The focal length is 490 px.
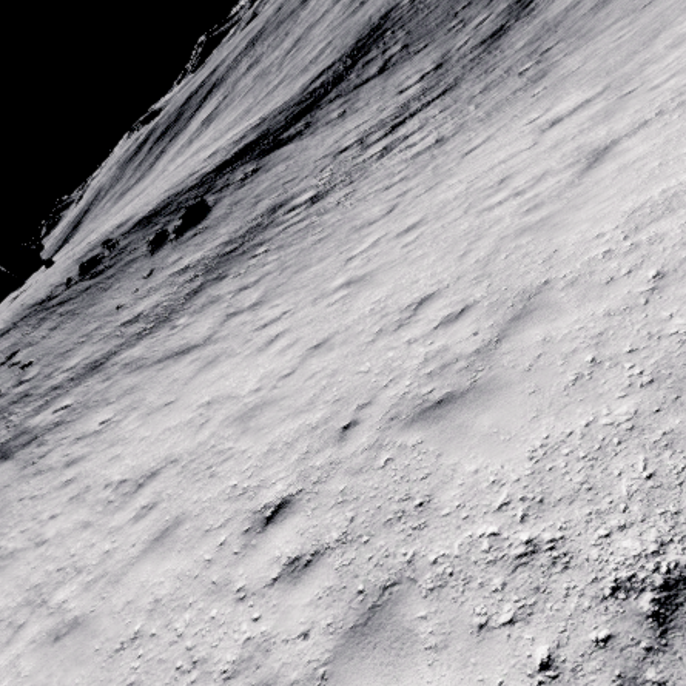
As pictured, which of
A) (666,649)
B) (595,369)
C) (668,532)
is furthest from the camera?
(595,369)

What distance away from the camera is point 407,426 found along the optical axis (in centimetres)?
592

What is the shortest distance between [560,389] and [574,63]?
13.2m

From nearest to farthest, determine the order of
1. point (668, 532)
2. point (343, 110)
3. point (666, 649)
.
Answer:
1. point (666, 649)
2. point (668, 532)
3. point (343, 110)

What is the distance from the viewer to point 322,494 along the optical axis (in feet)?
18.9

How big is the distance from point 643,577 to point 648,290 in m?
3.29

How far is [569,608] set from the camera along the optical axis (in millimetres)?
3271

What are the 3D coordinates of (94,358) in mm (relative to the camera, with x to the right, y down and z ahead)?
(-9533, 616, 18479)

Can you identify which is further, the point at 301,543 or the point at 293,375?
the point at 293,375

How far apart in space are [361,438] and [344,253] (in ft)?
27.1

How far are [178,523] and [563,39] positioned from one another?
18309mm

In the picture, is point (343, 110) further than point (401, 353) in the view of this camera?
Yes

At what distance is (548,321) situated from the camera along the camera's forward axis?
238 inches

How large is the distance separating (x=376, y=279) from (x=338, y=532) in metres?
6.48

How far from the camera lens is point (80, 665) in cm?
562

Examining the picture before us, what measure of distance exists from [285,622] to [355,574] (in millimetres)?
802

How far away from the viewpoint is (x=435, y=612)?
3.80m

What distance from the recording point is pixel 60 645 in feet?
20.2

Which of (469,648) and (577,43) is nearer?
(469,648)

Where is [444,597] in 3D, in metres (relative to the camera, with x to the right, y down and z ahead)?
(0.80, 2.02, 3.86)

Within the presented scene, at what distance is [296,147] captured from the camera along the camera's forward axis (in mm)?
29097

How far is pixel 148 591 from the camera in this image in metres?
6.07

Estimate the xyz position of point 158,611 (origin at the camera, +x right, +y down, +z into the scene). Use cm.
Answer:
(-222, 321, 565)
